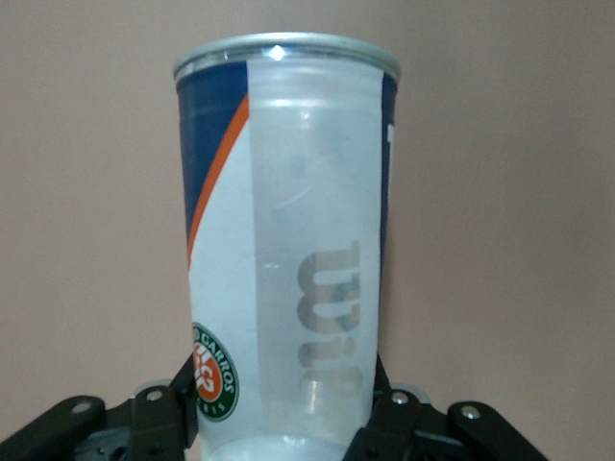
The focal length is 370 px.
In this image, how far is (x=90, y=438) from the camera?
0.101 m

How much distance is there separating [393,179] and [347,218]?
166 mm

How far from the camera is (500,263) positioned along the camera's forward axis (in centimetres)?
25.2

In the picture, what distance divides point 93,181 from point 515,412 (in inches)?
13.12

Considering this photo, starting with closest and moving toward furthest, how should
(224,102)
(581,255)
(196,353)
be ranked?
(224,102)
(196,353)
(581,255)

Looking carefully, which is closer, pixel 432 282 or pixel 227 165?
pixel 227 165

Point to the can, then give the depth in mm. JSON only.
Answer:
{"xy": [288, 250], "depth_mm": 100}

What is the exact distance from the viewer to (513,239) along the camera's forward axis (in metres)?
0.252

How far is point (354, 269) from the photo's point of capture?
0.344ft

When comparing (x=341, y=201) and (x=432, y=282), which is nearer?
(x=341, y=201)

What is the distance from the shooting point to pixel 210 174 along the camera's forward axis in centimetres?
10.0

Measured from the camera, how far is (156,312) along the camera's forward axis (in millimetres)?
261

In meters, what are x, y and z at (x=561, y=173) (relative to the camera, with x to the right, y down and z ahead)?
(0.172, -0.042, 0.253)

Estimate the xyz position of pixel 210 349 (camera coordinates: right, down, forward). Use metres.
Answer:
(-0.029, 0.034, 0.109)

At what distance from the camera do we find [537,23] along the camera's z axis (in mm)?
258

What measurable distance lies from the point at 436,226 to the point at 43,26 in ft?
1.050

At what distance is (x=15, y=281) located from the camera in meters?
0.266

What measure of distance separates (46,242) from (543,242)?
0.349 m
